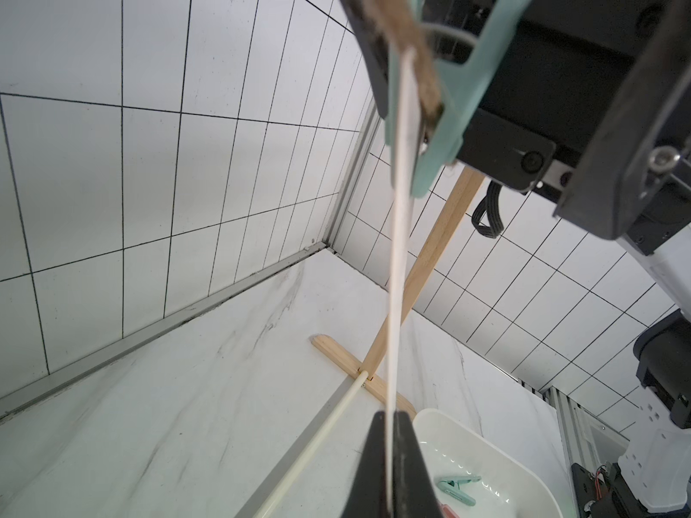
(1) Find the distance between the spot at pixel [41, 453] and the camera. (in inches)
Solution: 12.8 inches.
(2) Find the distance between the spot at pixel [42, 100] and the camera. (in inches)
Solution: 10.6 inches.
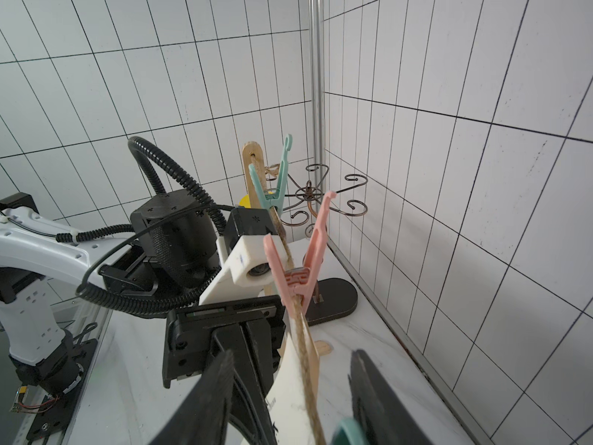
(3) Find the distance between the pink peg at [301, 286] and the camera. (in inches)
Solution: 5.6 inches.
(4) Find the distance between the spot at pixel [461, 310] and the camera. (in inches)
Solution: 17.2 inches.
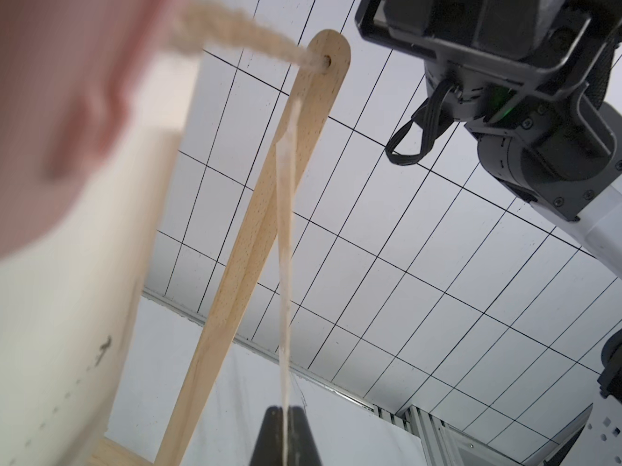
(5) Find the distance between the spot at pixel [593, 196] and the camera. (in inches)
Solution: 9.0 inches.
(6) Find the distance between the spot at pixel [579, 131] and the camera. (in inches)
Solution: 8.1 inches.
